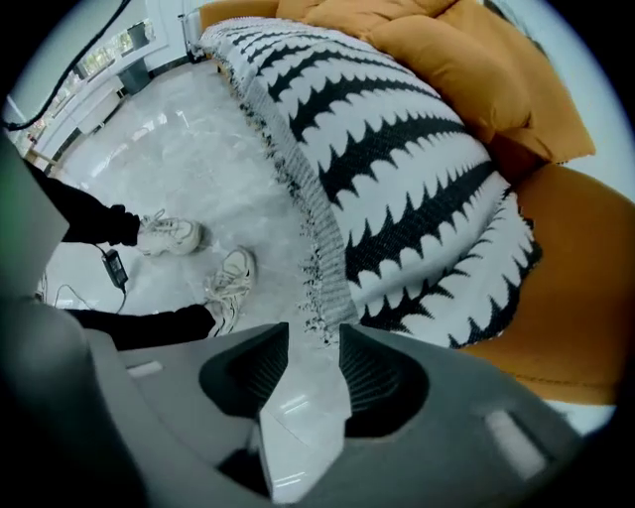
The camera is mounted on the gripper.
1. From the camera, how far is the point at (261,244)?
The point at (261,244) sits about 0.44 m away.
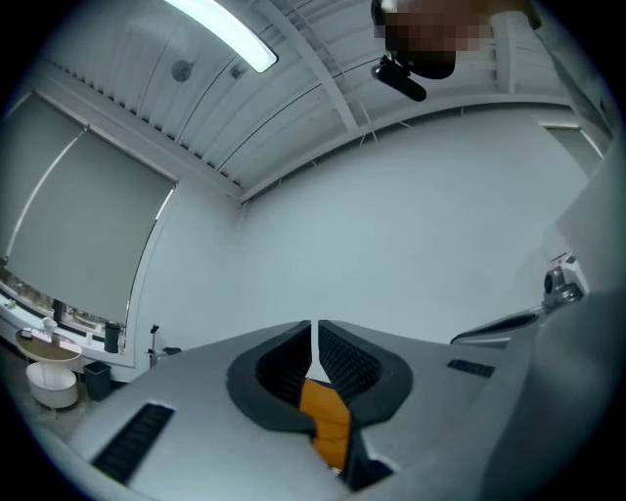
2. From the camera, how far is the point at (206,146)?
The point at (206,146) sits about 1.35 m away.
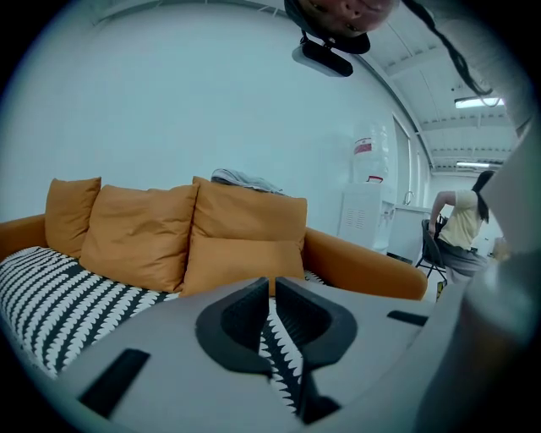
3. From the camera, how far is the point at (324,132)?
The point at (324,132) sits about 0.65 m away.
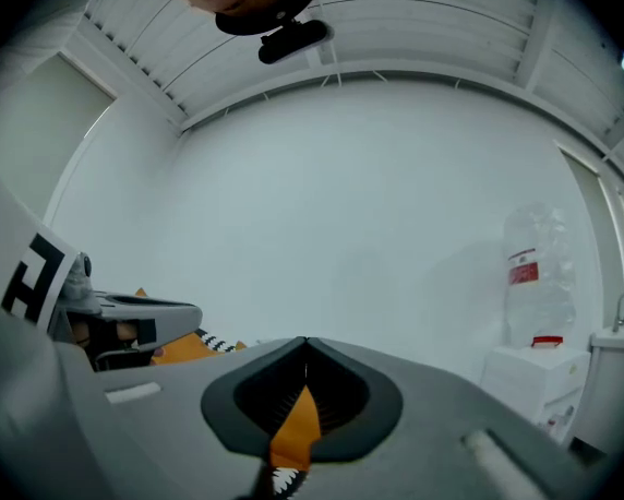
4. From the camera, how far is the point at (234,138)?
The point at (234,138) sits about 1.14 m away.
